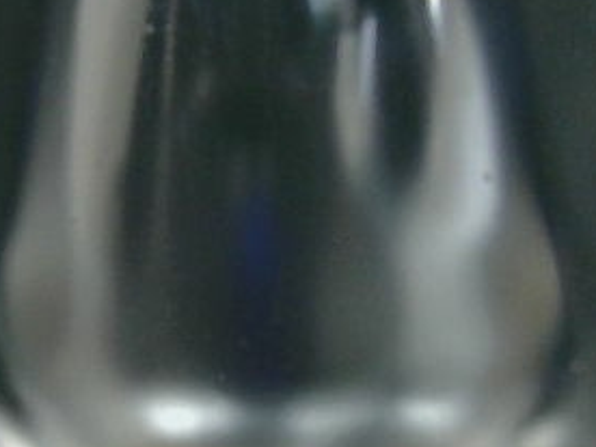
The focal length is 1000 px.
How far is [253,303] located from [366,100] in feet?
0.118

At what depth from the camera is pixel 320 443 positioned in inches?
5.48

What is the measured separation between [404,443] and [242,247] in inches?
1.45

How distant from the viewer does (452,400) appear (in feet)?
0.479

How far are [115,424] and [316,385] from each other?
1.16 inches

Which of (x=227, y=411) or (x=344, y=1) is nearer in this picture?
(x=227, y=411)

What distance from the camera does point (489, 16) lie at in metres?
0.157

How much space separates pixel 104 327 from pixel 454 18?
70 mm

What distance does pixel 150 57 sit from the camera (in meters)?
0.152

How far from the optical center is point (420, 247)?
15.3 cm

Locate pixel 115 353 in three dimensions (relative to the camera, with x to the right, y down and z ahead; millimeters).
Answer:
(-26, 18, 140)

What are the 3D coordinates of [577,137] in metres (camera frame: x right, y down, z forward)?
(0.040, -0.012, 0.154)

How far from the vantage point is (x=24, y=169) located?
142 millimetres

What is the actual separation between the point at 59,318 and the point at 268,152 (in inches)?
1.59

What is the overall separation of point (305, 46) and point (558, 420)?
0.067 m

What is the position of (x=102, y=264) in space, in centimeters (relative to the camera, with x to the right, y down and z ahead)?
(-2.8, 0.6, 14.2)

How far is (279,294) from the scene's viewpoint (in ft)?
0.484

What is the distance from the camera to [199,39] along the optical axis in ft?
0.508

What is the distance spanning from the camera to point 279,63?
6.17 inches
